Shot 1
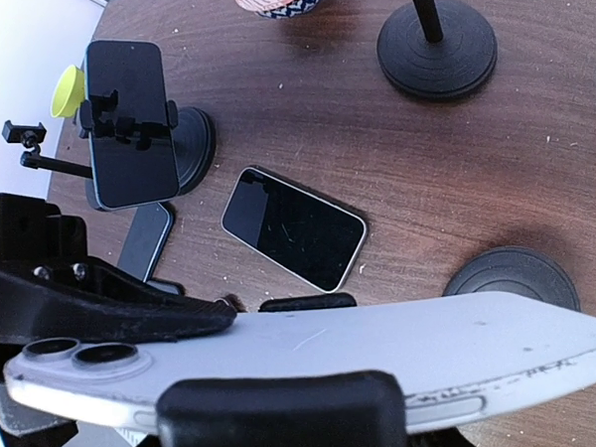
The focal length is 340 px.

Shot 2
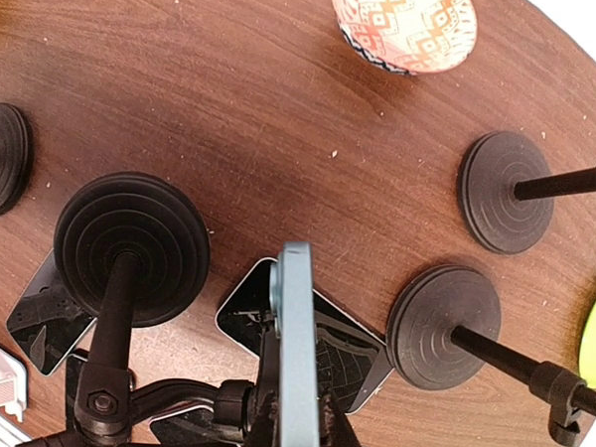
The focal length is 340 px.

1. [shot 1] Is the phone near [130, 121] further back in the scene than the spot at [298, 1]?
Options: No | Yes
No
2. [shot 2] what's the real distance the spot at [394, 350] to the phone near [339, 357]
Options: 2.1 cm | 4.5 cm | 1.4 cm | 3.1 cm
4.5 cm
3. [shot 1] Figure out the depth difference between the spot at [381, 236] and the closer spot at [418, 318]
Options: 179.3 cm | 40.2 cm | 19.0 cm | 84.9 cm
19.0 cm
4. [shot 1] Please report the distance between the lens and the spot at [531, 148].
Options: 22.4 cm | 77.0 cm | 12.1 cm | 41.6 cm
22.4 cm
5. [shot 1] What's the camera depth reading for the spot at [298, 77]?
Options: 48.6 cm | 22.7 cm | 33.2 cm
33.2 cm
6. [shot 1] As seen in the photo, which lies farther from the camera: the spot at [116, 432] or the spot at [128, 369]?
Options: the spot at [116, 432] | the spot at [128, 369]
the spot at [116, 432]
